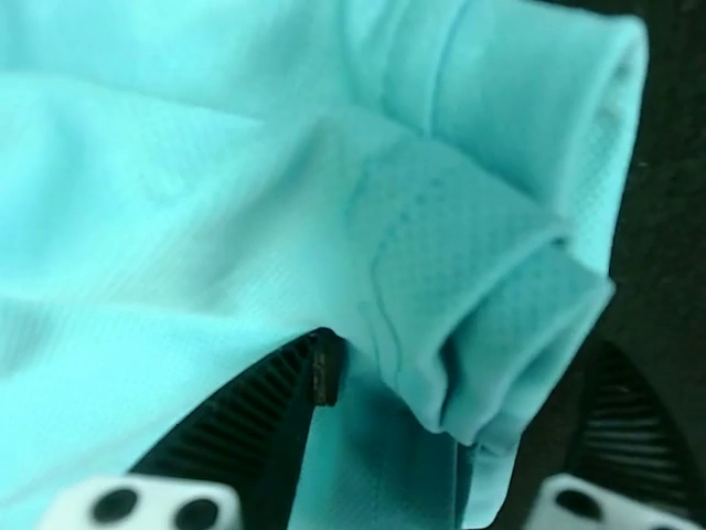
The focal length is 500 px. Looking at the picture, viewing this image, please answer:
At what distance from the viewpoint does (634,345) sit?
0.397 ft

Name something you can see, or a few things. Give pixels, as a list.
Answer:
- blue shirt (198, 166)

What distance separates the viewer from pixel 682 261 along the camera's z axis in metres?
0.107

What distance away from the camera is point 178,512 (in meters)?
0.074

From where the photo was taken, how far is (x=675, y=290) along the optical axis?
0.111m

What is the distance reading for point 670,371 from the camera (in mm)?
125

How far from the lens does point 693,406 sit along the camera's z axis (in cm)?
13.0

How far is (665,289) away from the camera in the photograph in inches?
4.39
